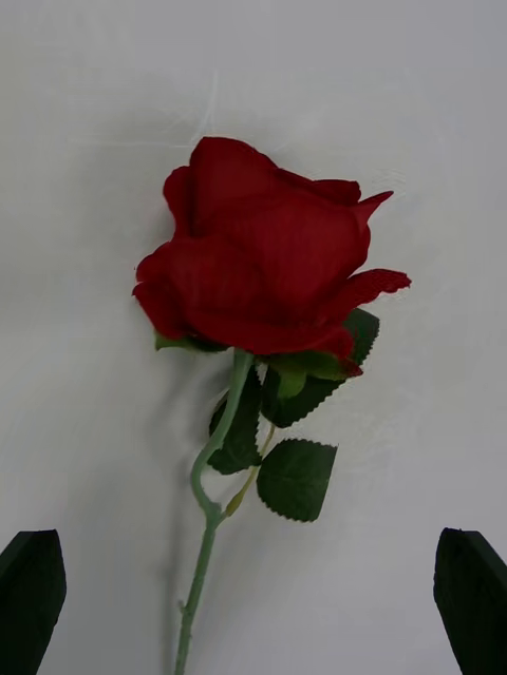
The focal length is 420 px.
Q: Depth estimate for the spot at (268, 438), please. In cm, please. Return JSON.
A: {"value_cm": 20.1}
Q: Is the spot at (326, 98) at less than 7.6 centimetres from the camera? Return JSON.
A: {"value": false}
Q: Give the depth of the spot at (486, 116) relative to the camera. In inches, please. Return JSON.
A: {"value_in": 7.4}
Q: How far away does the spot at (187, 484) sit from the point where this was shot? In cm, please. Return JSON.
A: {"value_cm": 19.7}
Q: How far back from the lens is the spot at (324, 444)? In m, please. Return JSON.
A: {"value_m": 0.212}
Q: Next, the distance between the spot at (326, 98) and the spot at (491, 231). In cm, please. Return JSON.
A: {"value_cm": 10.7}
